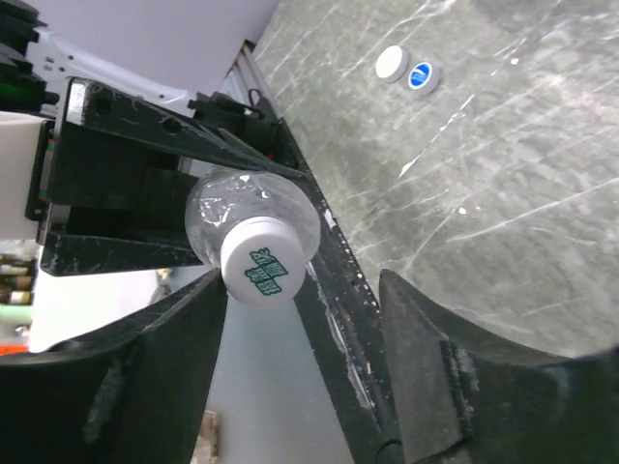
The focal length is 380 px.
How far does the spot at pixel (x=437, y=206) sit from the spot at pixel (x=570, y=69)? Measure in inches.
6.1 inches

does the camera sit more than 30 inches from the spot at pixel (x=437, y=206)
no

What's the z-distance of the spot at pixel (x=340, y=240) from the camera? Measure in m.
0.477 metres

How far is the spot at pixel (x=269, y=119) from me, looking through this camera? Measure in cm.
64.2 centimetres

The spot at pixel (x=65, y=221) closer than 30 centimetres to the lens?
yes

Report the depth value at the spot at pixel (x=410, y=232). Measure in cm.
40.0 centimetres

